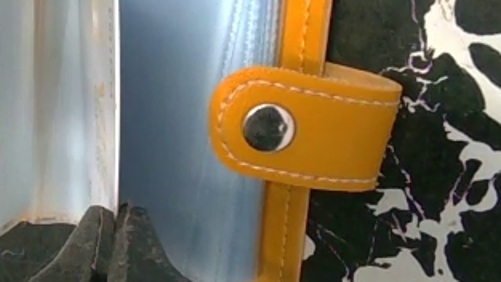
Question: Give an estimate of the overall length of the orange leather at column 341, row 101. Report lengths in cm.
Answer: 3.4

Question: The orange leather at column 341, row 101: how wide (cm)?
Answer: 2.1

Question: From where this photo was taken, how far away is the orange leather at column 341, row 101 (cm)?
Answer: 12.8

